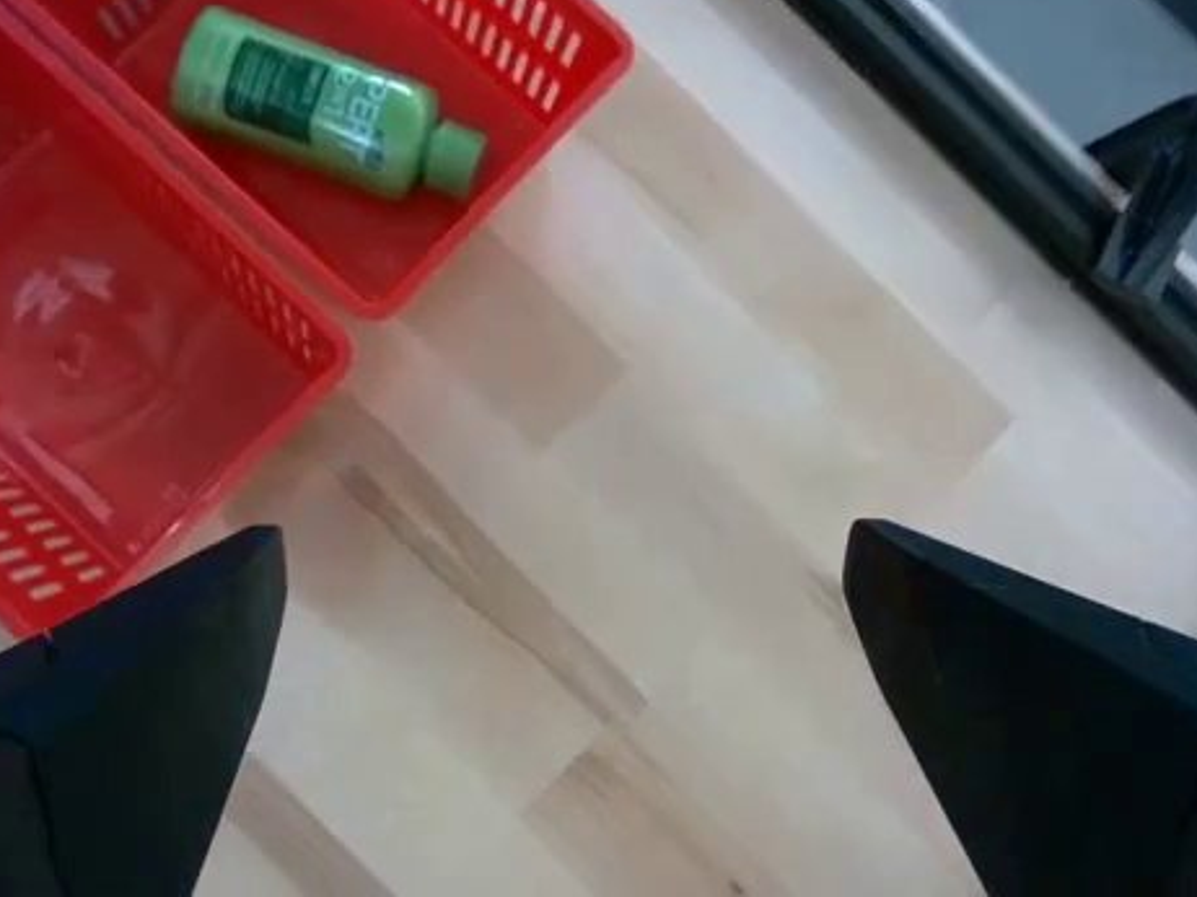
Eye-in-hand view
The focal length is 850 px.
1. Let me know the length of the green bottle located at 317,94.
[a] 10 centimetres [b] 4 centimetres [c] 2 centimetres [d] 6 centimetres
[a]
2. The green bottle located at 317,94 less wide than 1 centimetre?
[a] Yes [b] No
[b]
